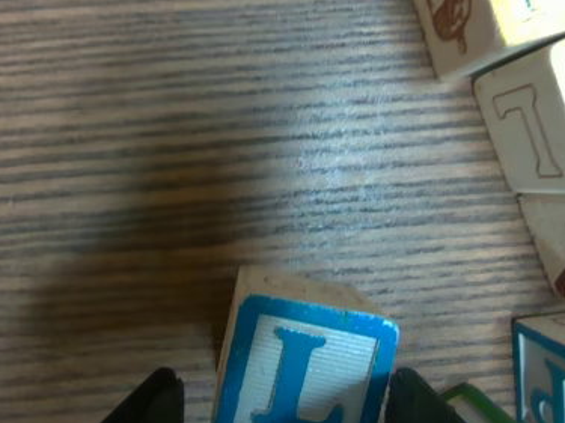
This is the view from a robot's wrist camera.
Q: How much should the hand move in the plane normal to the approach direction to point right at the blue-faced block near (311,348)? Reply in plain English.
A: Lining the jaws up with the blue-faced block near (311,348) requires a translation of 0.7 cm right and 1.4 cm up.
